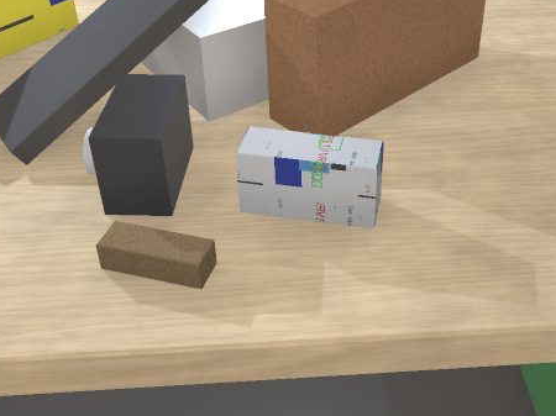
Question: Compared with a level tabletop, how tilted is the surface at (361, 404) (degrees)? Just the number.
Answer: 0

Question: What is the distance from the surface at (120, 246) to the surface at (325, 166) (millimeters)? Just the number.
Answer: 124

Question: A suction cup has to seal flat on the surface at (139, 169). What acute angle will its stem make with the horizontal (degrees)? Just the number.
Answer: 0

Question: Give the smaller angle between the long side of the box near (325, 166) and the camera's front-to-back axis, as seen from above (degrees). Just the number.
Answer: 74

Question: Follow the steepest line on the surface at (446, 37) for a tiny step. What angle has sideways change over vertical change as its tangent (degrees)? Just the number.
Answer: 0

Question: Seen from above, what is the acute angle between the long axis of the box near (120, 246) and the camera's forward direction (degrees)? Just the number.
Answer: 70

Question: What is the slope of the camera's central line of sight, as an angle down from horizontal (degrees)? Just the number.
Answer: 39

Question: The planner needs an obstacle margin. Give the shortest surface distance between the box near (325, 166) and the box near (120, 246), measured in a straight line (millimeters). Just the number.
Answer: 47

